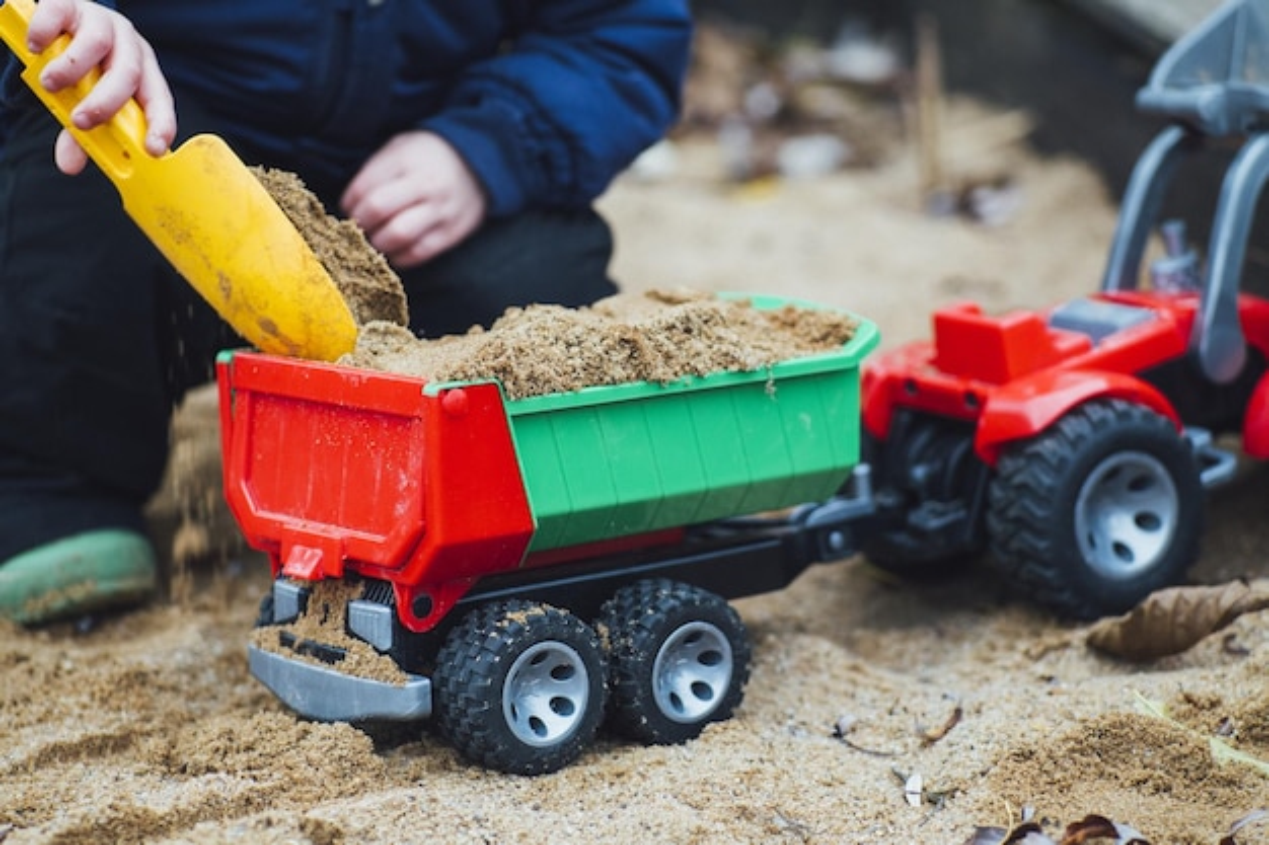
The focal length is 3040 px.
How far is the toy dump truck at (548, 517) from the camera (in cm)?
127.5
